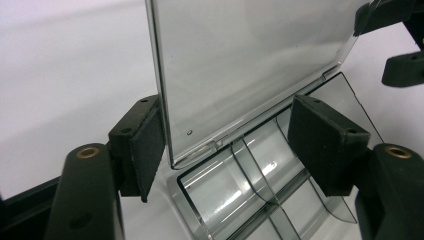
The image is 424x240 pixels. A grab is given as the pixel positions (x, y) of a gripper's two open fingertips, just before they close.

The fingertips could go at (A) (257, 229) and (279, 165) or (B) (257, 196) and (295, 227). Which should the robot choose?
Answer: B

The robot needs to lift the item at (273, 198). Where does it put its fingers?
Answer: [[272, 217], [284, 191]]

